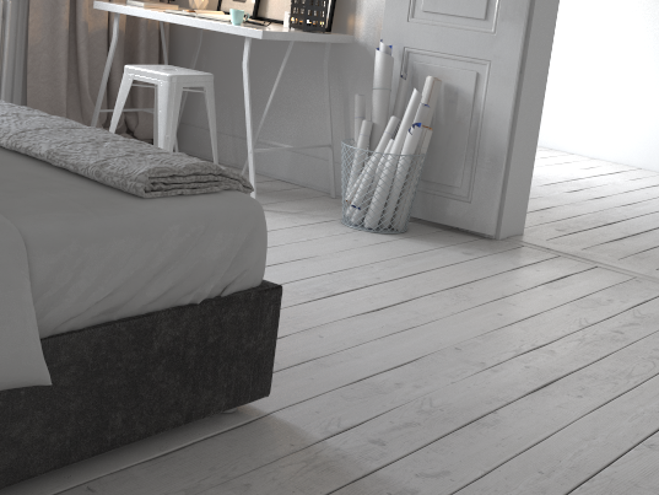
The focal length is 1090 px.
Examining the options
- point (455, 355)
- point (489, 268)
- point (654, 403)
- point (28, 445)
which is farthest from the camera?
point (489, 268)

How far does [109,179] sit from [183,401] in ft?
1.67

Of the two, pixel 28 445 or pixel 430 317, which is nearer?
pixel 28 445

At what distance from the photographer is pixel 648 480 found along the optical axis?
2528mm

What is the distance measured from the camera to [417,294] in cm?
381

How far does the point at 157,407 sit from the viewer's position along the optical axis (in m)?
2.37

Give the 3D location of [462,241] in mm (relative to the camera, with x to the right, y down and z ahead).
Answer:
(569, -27, 4660)

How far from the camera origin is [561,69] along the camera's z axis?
7740 mm

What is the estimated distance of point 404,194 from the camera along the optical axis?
465 centimetres

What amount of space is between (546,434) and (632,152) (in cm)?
514

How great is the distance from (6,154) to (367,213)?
227cm

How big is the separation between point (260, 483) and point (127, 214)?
0.62 metres

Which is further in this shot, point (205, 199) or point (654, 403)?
point (654, 403)

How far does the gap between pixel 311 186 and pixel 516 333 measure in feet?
6.90

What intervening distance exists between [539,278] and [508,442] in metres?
1.64

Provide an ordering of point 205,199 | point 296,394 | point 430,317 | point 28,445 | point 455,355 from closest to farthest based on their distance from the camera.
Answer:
point 28,445 < point 205,199 < point 296,394 < point 455,355 < point 430,317

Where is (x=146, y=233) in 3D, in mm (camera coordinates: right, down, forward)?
(-371, -29, 2235)

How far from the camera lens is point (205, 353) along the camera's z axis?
244 cm

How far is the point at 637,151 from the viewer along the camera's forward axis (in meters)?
7.46

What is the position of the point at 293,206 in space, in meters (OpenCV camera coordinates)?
(-0.16, -0.18, 4.93)

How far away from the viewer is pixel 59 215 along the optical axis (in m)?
2.12

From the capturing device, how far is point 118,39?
5529 mm
